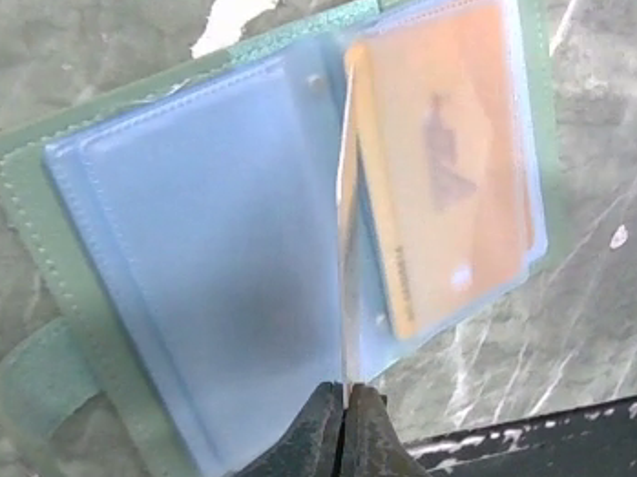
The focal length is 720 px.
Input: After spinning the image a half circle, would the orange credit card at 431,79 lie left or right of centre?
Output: Left
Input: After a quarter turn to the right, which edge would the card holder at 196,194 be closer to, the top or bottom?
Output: Top
